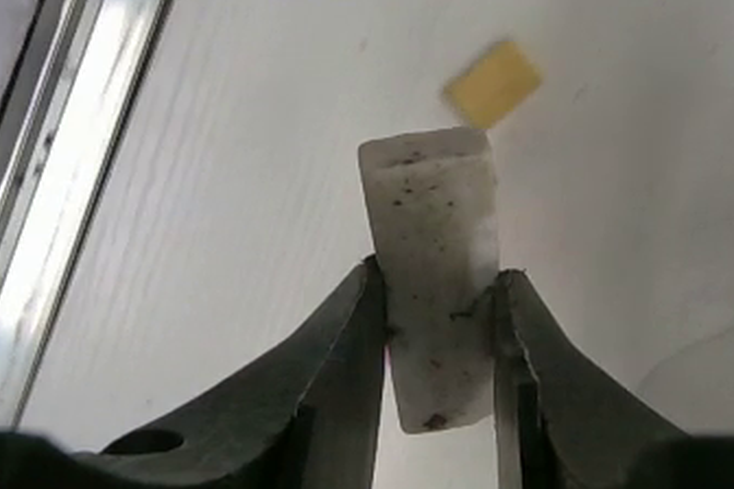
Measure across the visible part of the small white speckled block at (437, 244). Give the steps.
Physical span ≈ 5.5 cm
Opposite edges: (421, 133), (465, 425)
Apparent span = sqrt((465 - 421)^2 + (425 - 133)^2) = 295 px
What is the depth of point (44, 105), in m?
0.31
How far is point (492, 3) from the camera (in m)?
0.33
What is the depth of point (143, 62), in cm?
31.2
